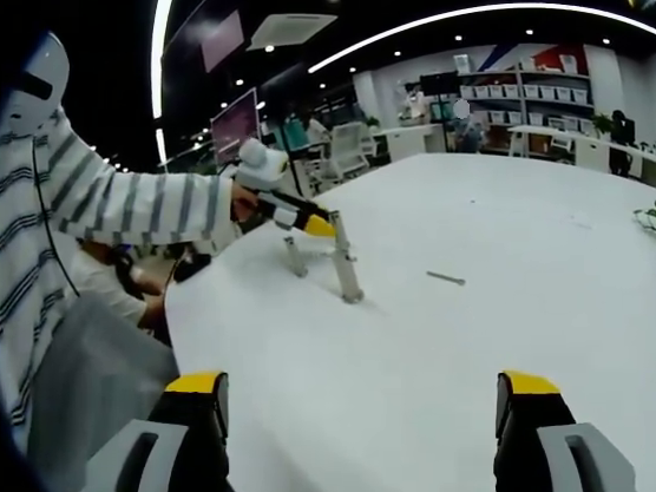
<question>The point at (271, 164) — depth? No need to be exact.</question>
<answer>36 cm, roughly.</answer>
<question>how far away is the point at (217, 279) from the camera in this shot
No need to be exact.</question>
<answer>It's about 47 cm away.</answer>
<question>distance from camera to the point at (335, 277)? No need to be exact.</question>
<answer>Maybe 35 cm.</answer>
